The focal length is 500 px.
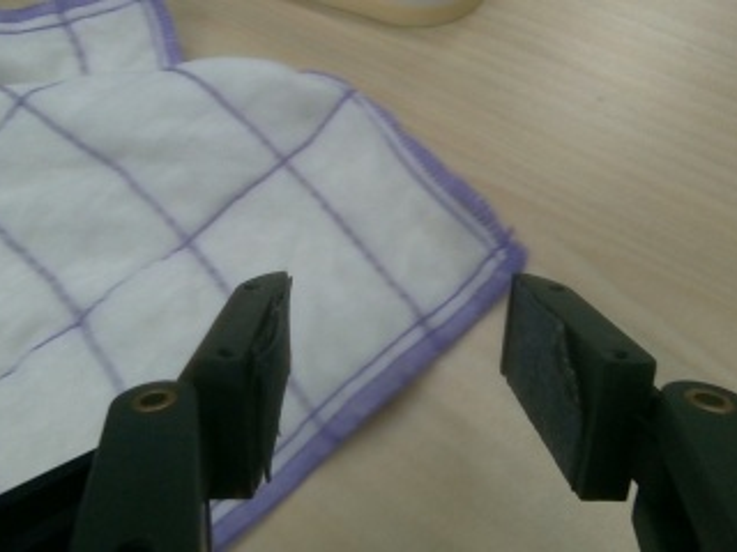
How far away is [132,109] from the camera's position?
0.688ft

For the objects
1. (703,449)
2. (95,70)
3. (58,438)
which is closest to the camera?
(703,449)

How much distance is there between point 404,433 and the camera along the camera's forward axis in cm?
14.6

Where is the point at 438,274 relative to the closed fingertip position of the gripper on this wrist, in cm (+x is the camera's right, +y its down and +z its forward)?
(1.9, -0.9, 5.6)

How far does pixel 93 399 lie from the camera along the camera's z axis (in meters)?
0.155

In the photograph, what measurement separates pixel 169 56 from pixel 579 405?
0.223 metres

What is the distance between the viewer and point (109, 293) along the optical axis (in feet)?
0.562

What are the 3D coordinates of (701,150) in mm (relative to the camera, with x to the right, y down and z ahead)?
(121, -46, 186)

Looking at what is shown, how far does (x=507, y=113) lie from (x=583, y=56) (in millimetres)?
46

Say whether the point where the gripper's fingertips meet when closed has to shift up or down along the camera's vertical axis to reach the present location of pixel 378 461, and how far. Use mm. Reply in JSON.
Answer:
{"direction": "down", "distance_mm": 45}

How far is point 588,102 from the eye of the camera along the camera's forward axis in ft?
0.652

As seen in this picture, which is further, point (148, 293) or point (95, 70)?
point (95, 70)

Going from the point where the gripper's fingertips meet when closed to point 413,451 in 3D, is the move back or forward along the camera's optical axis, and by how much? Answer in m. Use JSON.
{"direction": "forward", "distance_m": 0.031}

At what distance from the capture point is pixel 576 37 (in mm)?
215

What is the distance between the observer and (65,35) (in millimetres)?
229

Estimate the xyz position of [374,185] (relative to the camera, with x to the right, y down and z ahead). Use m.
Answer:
(0.002, -0.034, 0.186)

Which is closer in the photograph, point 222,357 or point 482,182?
point 222,357

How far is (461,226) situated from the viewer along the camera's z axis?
177 mm

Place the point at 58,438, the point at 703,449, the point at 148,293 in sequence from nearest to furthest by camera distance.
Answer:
the point at 703,449 → the point at 58,438 → the point at 148,293

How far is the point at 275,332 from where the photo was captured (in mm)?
82

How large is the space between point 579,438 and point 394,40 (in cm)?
19.4

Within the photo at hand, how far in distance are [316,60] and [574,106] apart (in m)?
0.108

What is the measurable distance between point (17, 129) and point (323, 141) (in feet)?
0.441

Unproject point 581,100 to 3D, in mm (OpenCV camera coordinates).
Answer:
(84, -69, 199)

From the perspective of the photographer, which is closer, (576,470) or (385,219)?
(576,470)

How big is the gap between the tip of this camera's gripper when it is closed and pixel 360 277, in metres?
0.058

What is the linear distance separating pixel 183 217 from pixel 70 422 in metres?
0.079
